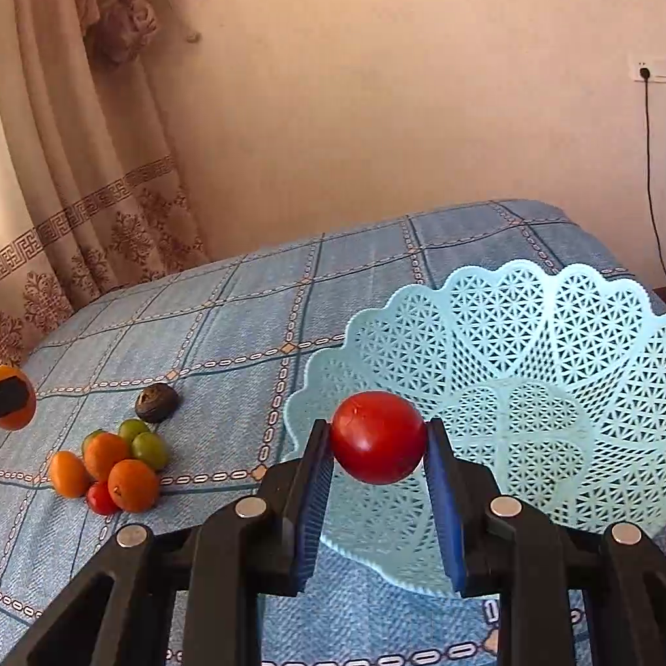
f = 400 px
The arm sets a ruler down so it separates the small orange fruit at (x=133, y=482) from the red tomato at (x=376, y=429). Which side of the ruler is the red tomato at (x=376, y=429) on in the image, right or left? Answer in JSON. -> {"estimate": "right"}
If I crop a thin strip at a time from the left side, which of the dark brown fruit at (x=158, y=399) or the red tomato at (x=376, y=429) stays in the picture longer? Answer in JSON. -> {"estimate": "the red tomato"}
